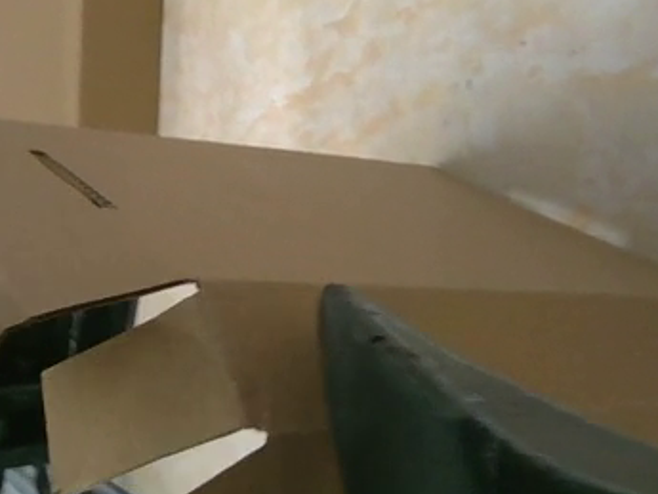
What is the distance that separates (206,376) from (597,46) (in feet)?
0.749

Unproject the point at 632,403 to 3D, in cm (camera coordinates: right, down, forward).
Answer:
(6.8, 3.6, 21.4)

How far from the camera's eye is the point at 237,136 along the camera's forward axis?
48.6cm

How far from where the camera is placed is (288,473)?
13.7cm

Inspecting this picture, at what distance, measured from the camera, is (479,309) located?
197 mm

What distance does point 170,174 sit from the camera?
8.57 inches

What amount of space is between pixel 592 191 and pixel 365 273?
15.9 centimetres

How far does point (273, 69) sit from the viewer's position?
45.7 cm

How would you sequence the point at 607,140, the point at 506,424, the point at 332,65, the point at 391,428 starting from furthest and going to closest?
the point at 332,65
the point at 607,140
the point at 391,428
the point at 506,424

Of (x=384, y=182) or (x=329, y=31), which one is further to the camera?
(x=329, y=31)

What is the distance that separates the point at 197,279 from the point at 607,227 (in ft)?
0.656

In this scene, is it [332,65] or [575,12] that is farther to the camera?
[332,65]

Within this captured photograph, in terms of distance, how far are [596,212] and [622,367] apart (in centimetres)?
11.0

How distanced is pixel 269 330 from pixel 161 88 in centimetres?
43.2

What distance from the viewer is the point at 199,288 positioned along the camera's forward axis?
0.150 m

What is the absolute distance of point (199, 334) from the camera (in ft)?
0.474

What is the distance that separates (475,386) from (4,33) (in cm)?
61.9

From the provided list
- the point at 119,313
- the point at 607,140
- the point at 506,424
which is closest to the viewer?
the point at 506,424

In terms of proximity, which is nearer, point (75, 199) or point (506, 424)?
point (506, 424)

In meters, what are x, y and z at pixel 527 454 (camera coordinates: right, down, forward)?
(0.017, 0.018, 0.081)

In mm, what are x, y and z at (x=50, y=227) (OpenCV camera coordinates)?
(-56, -4, 160)

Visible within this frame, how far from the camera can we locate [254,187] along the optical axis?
230mm

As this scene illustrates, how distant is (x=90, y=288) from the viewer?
0.463ft
